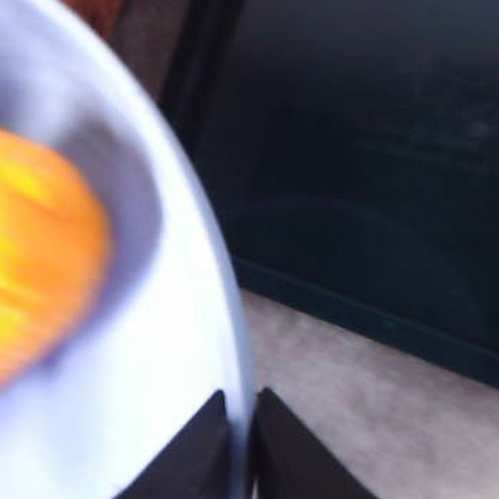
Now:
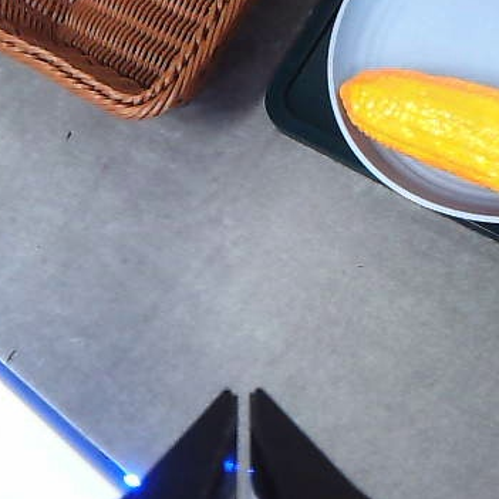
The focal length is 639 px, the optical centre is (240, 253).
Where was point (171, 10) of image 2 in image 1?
hidden
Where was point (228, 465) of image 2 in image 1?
on the gripper
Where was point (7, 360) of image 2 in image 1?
out of view
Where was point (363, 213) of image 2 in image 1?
[291, 364]
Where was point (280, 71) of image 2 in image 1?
hidden
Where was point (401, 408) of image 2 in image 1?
out of view
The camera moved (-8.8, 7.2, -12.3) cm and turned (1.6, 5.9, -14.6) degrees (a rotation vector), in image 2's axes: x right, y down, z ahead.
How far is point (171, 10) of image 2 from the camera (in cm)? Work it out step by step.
In image 1: hidden, so can't triangulate
Estimated depth ≈ 44.0 cm
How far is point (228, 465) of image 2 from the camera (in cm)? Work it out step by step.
In image 1: it moves with the camera, so can't triangulate
Estimated depth ≈ 9.6 cm
